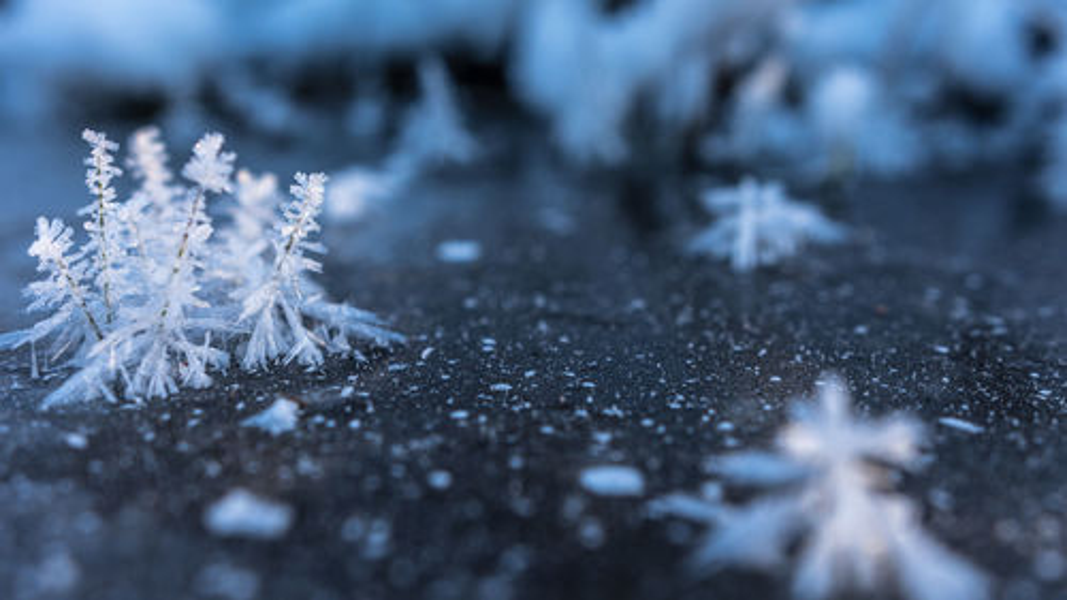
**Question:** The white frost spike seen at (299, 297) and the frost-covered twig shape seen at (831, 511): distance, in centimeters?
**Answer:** 9.2

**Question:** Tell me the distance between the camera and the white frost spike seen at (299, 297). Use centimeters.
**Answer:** 14.2

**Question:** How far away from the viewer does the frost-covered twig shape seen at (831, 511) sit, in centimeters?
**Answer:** 9.4

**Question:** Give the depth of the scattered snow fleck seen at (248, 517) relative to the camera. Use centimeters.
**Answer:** 10.2

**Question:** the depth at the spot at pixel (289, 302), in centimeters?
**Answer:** 14.5

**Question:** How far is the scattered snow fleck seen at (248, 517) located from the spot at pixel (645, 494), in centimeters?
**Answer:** 5.1

